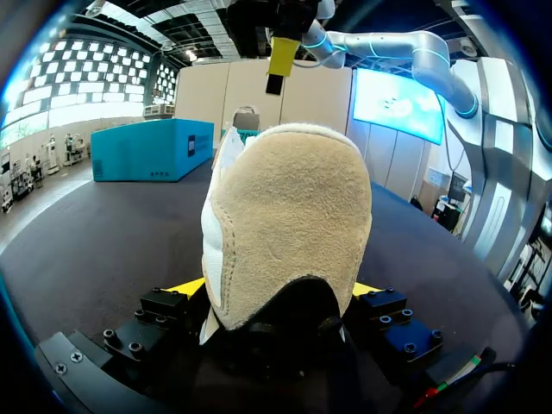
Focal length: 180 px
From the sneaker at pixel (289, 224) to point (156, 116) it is four hundred sixty-five centimetres.
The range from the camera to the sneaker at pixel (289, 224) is six centimetres.
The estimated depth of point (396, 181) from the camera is two hundred twenty-one centimetres.
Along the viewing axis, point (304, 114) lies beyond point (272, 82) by one hundred seventy-five centimetres.
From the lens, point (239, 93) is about one hundred ninety-seven centimetres away.
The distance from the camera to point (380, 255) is twenty centimetres.
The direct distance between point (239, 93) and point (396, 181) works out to two hundred forty-nine centimetres.
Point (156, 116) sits three hundred twelve centimetres from the camera.
